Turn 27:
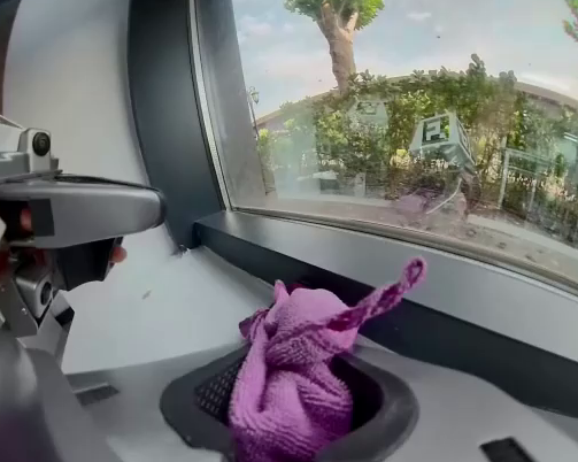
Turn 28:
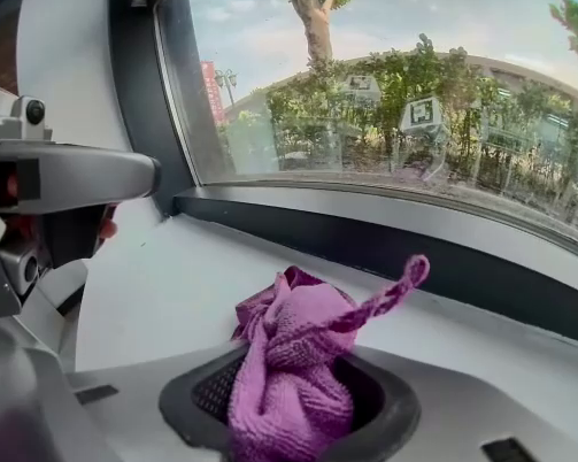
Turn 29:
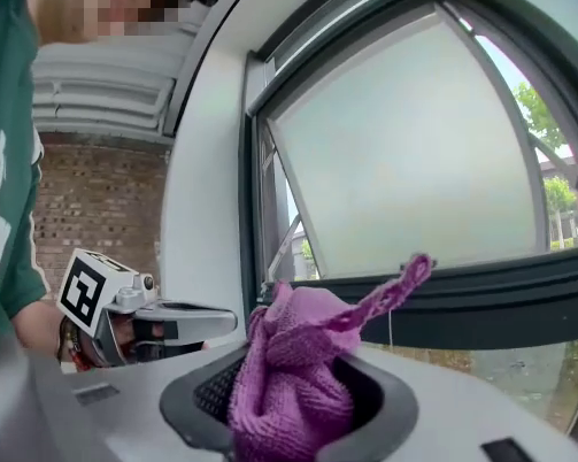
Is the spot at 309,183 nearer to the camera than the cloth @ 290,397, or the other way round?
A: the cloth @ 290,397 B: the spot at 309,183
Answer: A
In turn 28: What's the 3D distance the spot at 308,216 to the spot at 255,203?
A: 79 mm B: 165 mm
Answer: A
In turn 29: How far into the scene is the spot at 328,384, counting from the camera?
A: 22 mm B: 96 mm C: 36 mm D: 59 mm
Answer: D
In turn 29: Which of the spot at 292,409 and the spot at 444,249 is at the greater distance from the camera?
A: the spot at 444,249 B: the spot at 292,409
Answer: A
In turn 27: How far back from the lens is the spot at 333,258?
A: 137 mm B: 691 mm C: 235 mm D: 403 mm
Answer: A
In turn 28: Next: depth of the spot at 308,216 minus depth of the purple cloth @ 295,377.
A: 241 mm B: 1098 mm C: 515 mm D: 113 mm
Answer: D
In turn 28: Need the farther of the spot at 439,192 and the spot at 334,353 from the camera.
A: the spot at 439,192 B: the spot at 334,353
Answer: A
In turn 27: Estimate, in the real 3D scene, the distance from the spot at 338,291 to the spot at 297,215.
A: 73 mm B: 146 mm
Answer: B
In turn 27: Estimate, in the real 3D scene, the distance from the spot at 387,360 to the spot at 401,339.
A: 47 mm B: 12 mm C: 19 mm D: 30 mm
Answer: D
